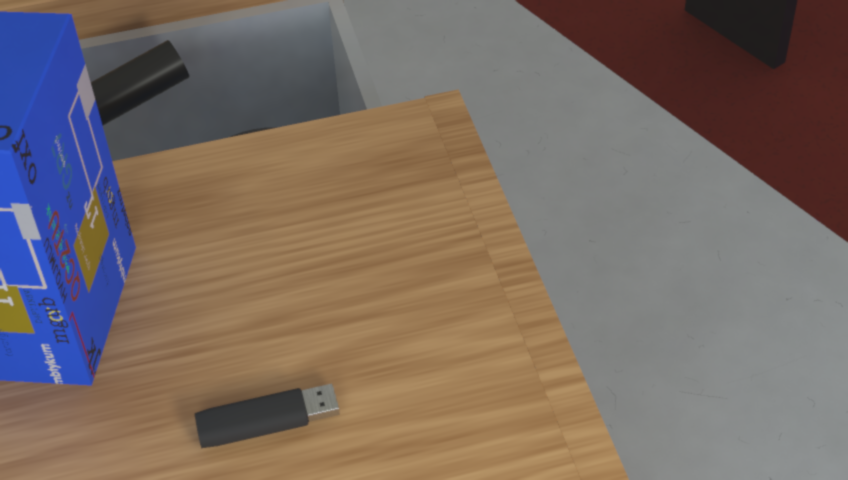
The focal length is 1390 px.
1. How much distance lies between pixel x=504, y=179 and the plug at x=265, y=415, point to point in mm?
Looks like 621 millimeters.
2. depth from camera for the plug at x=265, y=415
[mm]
Roughly 509 millimeters.
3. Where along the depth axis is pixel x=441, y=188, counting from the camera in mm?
Roughly 599 millimeters.
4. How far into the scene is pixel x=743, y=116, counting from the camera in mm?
Its depth is about 2476 millimeters.
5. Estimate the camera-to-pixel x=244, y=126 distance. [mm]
Around 817 millimeters.
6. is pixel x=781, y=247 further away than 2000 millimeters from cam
no
